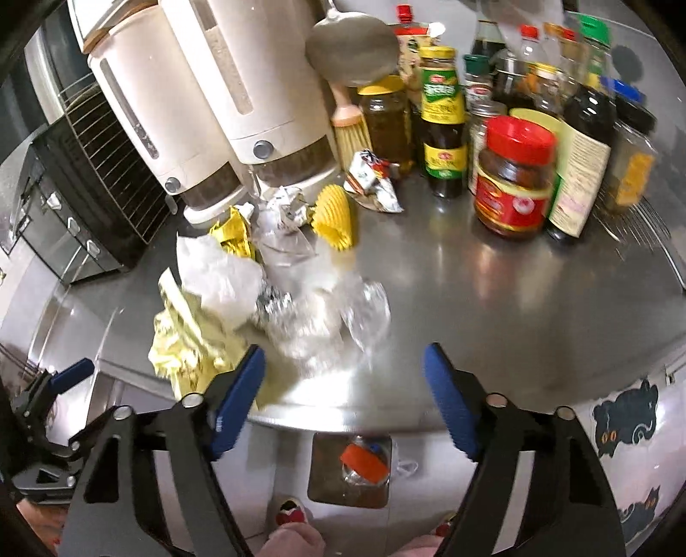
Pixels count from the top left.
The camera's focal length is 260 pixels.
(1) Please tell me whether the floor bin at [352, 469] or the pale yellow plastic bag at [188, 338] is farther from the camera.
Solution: the floor bin
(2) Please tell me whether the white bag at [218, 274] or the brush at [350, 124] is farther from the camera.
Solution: the brush
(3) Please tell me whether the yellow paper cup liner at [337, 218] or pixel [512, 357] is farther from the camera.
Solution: the yellow paper cup liner at [337, 218]
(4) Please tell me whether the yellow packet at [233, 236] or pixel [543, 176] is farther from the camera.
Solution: the yellow packet at [233, 236]
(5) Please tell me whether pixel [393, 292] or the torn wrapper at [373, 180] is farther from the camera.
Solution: the torn wrapper at [373, 180]
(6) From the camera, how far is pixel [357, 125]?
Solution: ~32.3 cm
